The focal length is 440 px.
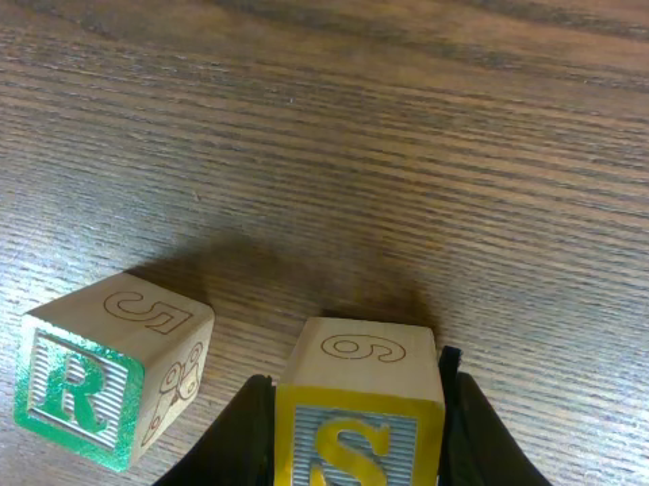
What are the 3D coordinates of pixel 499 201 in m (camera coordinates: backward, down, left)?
(-0.094, -0.009, -0.038)

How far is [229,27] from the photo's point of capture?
9.9 centimetres

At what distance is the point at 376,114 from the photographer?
3.76 inches

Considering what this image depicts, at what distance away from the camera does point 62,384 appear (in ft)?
0.310

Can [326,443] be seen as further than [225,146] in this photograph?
No

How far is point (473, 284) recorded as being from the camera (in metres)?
0.099

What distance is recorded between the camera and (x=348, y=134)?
0.321ft

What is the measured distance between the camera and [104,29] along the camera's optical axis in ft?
0.348

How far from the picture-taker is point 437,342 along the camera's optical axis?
0.104 m

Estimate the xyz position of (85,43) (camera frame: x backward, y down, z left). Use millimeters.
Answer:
(-108, -49, 58)

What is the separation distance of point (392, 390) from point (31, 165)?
4.39 inches

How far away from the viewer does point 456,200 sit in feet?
0.314

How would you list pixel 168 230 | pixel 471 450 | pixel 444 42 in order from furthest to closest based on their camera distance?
1. pixel 168 230
2. pixel 444 42
3. pixel 471 450

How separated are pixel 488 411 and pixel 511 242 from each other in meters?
0.039

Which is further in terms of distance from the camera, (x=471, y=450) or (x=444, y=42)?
(x=444, y=42)

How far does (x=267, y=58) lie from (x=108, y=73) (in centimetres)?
4.1

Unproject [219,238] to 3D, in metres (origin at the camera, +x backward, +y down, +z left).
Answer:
(-0.111, -0.001, 0.026)

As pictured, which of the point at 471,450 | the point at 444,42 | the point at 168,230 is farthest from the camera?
the point at 168,230

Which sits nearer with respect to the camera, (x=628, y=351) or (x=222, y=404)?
(x=628, y=351)

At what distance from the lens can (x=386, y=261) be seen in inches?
4.04

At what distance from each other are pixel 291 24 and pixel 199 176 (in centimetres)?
4.1

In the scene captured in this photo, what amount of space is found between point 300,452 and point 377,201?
5.4 cm
